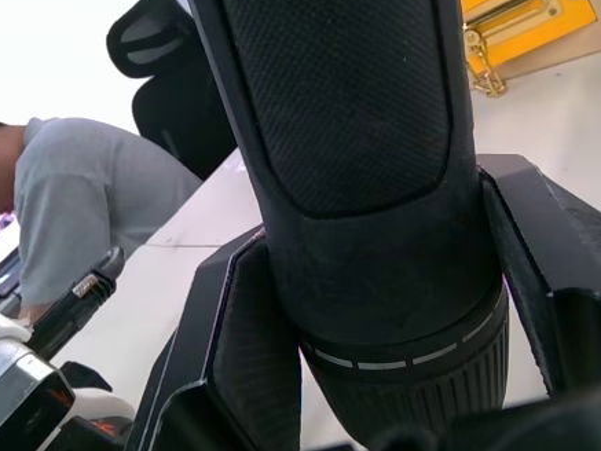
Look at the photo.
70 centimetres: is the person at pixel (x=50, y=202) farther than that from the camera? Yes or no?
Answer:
yes
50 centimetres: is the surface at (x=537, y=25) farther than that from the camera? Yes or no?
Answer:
no
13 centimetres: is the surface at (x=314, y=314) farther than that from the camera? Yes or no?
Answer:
no
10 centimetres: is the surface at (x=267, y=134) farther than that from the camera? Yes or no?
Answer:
no
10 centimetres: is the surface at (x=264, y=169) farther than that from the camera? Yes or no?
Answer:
no
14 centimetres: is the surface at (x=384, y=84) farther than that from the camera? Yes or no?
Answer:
no
